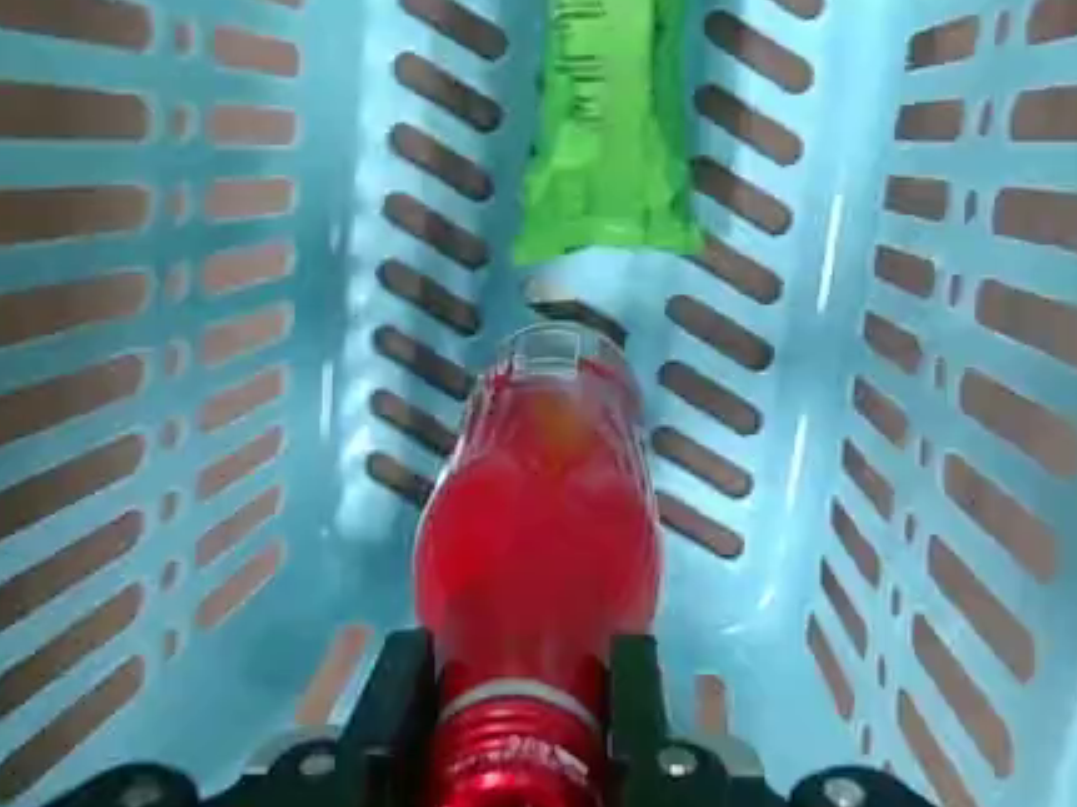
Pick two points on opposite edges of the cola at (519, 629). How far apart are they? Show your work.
Actual size ~ 3.7 cm
Opposite edges: (428, 629), (643, 629)
Size in pixels = 643 - 428 = 215 px
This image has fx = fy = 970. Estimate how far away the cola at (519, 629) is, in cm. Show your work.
Distance = focal length * actual size / size in pixels = 970 * 3.7 / 215 = 16.7 cm
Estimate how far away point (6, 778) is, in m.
0.20
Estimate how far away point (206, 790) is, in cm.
23.9
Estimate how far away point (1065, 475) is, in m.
0.17
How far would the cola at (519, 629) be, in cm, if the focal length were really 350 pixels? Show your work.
Distance = focal length * actual size / size in pixels = 350 * 3.7 / 215 = 6.0 cm
